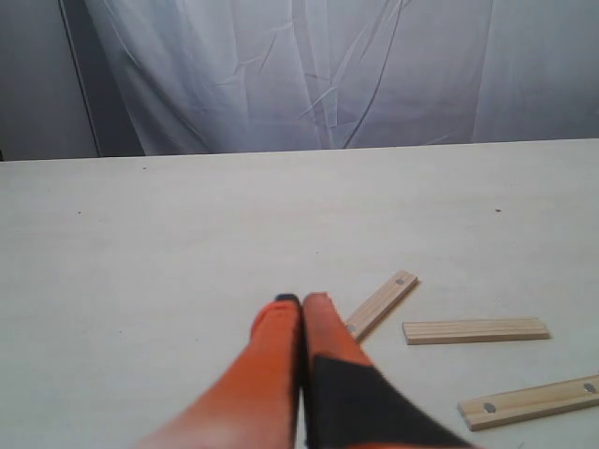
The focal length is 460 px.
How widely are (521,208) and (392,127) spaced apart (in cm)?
35.2

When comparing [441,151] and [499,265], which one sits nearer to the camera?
[499,265]

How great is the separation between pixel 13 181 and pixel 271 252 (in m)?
0.395

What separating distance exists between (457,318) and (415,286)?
0.048 metres

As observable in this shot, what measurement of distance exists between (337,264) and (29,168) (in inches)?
18.97

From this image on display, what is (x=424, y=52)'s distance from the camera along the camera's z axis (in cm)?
78.1

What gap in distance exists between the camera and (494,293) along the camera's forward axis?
417 millimetres

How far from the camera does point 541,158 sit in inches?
26.23

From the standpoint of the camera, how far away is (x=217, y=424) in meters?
0.064

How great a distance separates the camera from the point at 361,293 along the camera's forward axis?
41.9 cm

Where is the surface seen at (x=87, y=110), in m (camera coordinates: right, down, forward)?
(-0.475, -0.210, 1.050)

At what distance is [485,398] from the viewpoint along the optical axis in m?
0.321

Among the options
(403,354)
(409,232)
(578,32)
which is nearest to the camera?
(403,354)

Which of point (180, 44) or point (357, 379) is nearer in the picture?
point (357, 379)

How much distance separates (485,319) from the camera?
15.33 inches

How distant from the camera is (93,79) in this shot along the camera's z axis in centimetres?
98.1

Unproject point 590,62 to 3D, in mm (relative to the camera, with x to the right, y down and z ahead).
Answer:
(500, -242, 796)
